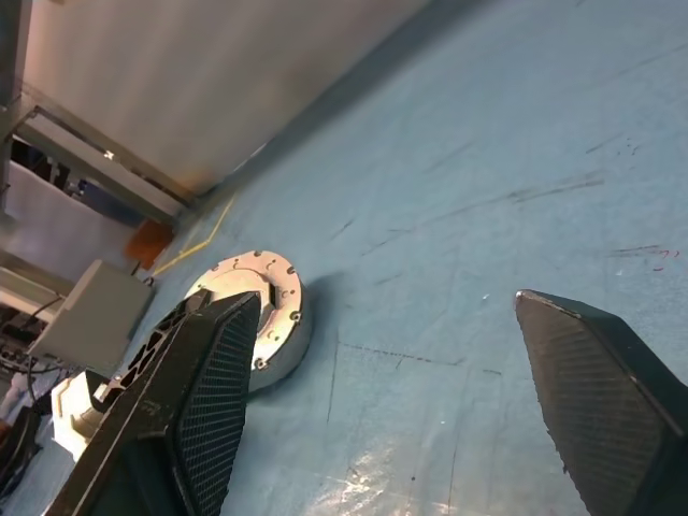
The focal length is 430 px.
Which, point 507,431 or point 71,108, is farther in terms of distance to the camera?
point 71,108

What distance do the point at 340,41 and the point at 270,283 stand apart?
0.40m

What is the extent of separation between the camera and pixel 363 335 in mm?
249

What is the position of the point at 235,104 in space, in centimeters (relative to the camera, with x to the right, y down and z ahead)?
(-16.9, -25.5, 68.7)

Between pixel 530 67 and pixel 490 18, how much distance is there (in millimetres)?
110

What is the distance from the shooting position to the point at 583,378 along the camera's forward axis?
78 millimetres

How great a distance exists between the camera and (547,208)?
19.8cm

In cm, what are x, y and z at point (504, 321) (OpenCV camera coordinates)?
(7.1, 2.6, 18.3)

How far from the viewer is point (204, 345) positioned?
0.07m

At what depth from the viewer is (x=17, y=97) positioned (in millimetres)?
773

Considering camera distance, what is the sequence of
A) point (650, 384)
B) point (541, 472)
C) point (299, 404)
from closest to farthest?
point (650, 384), point (541, 472), point (299, 404)

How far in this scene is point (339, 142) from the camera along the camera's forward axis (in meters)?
0.46

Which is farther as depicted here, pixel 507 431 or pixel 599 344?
pixel 507 431

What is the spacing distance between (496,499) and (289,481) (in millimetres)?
121

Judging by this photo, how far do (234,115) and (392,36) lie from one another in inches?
12.08

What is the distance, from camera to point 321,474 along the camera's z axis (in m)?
0.21

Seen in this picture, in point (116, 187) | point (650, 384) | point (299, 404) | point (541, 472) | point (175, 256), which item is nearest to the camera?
point (650, 384)

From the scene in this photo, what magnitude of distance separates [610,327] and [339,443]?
170mm

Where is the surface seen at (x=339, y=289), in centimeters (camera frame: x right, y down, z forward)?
(-0.1, 1.9, 29.7)

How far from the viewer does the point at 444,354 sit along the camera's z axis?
0.20 metres

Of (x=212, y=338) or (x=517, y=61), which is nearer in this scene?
(x=212, y=338)

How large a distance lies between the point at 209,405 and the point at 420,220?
0.22 meters

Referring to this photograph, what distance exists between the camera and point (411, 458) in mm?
181
